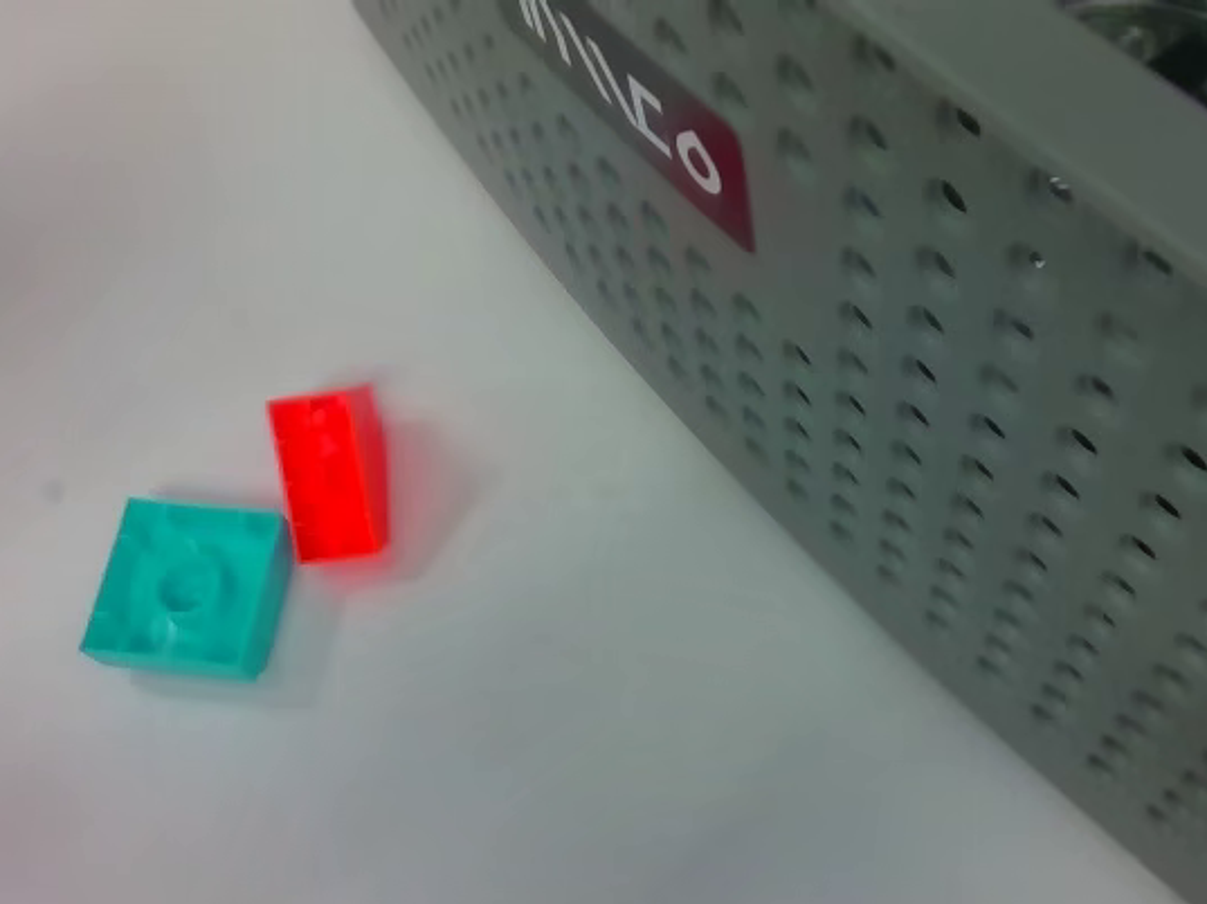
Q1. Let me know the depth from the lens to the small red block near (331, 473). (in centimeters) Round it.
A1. 25 centimeters

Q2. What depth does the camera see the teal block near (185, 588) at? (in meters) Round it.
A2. 0.25 meters

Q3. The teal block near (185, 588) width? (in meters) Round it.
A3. 0.03 meters

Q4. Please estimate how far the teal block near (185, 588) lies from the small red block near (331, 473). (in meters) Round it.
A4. 0.03 meters

